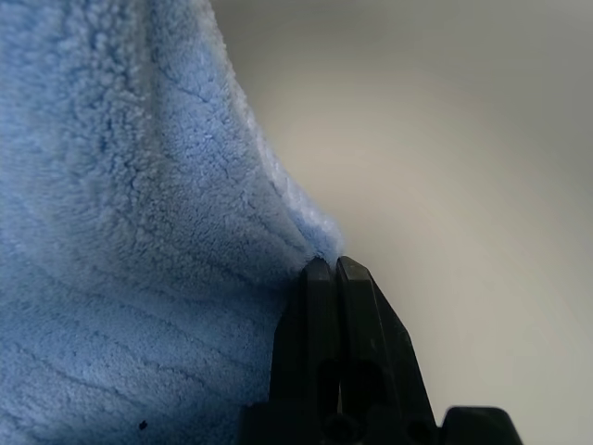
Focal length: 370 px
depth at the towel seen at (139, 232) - 90 mm
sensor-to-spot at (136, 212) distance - 87 mm
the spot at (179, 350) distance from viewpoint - 102 mm
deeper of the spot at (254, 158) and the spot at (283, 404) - the spot at (254, 158)
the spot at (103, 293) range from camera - 96 mm
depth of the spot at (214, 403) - 103 mm
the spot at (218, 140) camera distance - 87 mm
